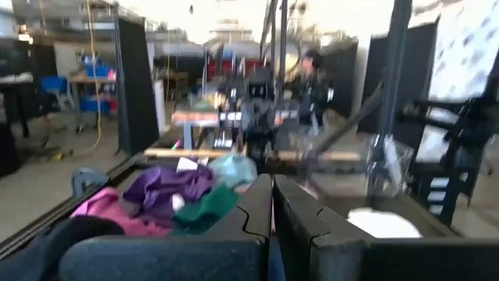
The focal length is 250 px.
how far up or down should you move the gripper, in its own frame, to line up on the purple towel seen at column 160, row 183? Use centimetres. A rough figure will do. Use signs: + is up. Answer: -19
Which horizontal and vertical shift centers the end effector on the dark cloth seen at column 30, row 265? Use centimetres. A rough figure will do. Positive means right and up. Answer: [-24, -15]
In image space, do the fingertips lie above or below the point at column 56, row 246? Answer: above
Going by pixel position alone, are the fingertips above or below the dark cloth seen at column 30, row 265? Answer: above
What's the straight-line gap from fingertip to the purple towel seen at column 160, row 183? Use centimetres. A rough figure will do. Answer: 43
